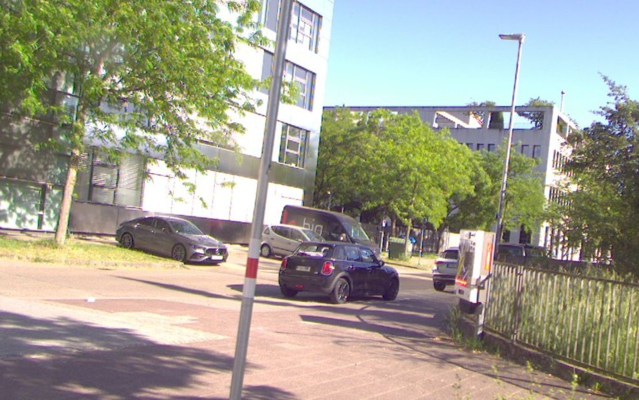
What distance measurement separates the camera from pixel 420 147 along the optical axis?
125ft

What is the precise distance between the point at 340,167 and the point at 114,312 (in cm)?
4021

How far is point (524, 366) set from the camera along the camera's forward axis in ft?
25.6

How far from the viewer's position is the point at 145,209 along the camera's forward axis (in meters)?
28.5

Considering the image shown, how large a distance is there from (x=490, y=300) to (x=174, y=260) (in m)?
15.9

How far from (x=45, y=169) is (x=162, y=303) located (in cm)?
1431

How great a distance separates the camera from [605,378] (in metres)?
6.79

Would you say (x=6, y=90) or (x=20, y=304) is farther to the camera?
(x=6, y=90)

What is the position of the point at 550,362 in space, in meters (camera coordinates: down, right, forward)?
(1.95, 2.89, 7.59)

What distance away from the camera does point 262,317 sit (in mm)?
10457

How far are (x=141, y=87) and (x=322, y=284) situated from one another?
406 inches

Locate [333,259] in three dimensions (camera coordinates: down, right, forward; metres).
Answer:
(1.36, 0.36, 15.03)

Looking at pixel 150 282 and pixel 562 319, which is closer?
pixel 562 319

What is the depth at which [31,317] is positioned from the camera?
28.2 feet

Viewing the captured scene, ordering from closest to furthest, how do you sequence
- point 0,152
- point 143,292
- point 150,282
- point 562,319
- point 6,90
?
point 562,319 < point 143,292 < point 150,282 < point 6,90 < point 0,152

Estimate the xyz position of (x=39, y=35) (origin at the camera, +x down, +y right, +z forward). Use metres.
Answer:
(-4.28, -7.57, 18.46)

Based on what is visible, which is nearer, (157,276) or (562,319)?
(562,319)

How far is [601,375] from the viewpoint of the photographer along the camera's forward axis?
6.91 meters

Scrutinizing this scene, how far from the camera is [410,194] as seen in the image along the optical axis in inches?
1443

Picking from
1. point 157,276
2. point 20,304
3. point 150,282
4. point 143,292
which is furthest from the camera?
point 157,276

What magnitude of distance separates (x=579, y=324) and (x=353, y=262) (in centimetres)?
792

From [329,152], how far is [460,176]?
14783 mm

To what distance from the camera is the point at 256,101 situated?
23679 millimetres
